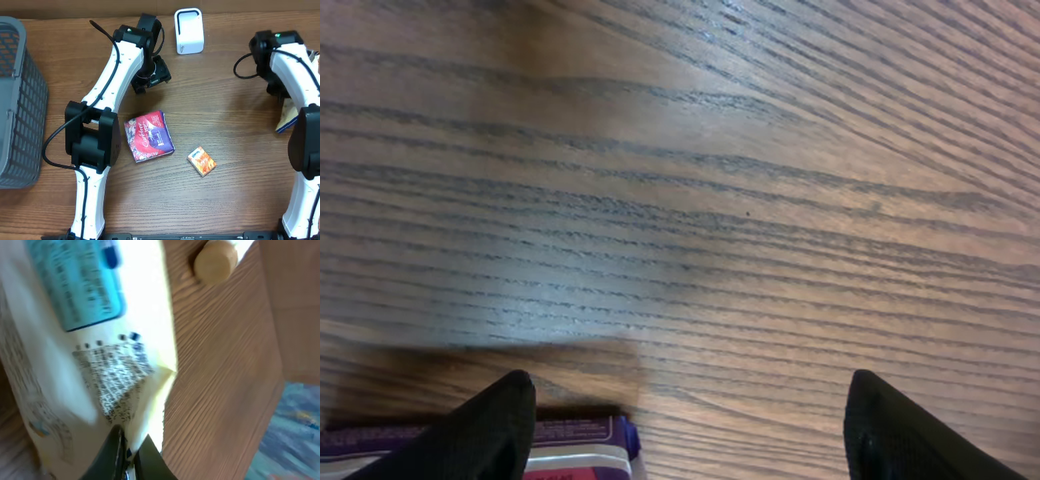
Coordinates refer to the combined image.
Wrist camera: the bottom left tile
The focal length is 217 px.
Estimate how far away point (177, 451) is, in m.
0.296
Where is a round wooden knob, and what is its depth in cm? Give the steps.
Location: (215, 259)
Edge pixels: (200, 250), (231, 274)
Size in pixels = √((231 - 200)² + (274 - 250)²) = 39 px
Physical size ≈ 4.9 cm
Distance from the camera = focal length · physical size / size in pixels = 217 · 4.9 / 39 = 27.3 cm
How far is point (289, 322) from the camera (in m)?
0.473
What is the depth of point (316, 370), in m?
0.505
